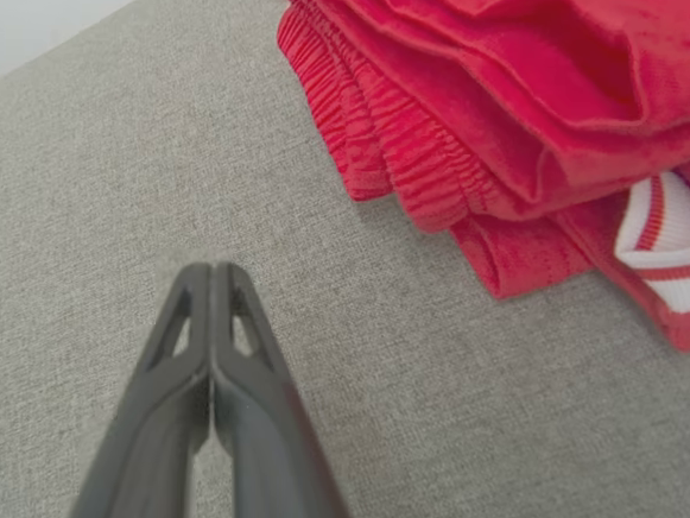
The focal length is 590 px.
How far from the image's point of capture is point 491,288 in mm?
159

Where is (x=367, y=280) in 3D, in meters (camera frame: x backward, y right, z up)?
(-0.172, 0.006, -0.006)

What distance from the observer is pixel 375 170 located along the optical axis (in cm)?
15.3

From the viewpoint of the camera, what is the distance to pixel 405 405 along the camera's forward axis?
15.3 centimetres

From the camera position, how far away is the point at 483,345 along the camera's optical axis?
0.511 feet

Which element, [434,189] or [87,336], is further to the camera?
[87,336]

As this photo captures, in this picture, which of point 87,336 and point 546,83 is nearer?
point 546,83

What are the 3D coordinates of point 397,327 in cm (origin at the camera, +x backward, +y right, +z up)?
(-16.3, 1.3, -1.8)

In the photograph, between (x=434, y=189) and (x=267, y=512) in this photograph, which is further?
(x=434, y=189)

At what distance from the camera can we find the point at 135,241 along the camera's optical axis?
20.5 cm

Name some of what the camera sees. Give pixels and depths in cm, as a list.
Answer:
- garment (601, 17): 9.5 cm

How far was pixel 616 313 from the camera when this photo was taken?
15.3 cm

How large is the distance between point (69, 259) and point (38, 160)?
80 mm

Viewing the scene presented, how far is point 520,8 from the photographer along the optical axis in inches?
4.33

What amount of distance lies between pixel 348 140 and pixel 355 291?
44 mm

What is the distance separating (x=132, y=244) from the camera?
205mm

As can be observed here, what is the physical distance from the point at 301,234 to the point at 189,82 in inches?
4.51

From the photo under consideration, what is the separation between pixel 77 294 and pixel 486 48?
0.160 meters
